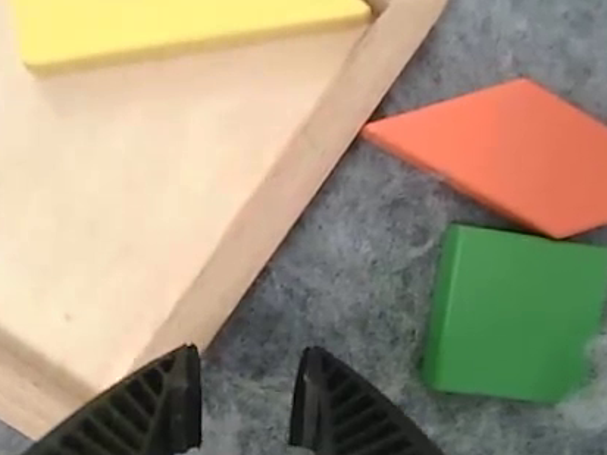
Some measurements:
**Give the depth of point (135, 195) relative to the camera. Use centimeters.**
The distance between the lens and point (135, 195) is 13.7 centimetres.

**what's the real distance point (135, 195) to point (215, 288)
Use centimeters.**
The distance of point (135, 195) from point (215, 288) is about 2.6 centimetres.

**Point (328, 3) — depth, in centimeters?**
Point (328, 3) lies at roughly 13.5 centimetres from the camera.

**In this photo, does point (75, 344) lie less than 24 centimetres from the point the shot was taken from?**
yes

